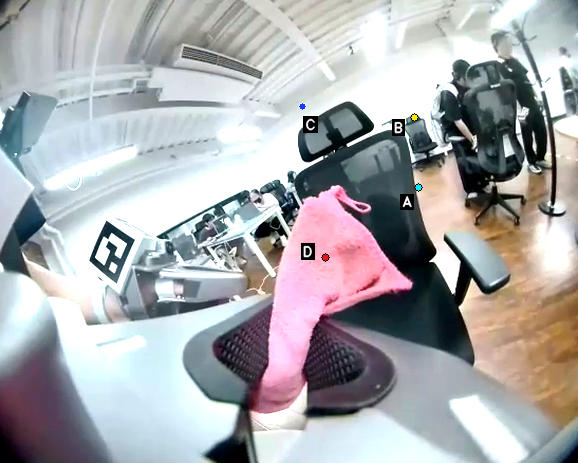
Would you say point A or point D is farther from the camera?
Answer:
Point A.
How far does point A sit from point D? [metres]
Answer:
2.850m.
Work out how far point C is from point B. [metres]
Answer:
2.442m.
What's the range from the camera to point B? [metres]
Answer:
2.234m.
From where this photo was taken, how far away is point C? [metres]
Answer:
3.007m.
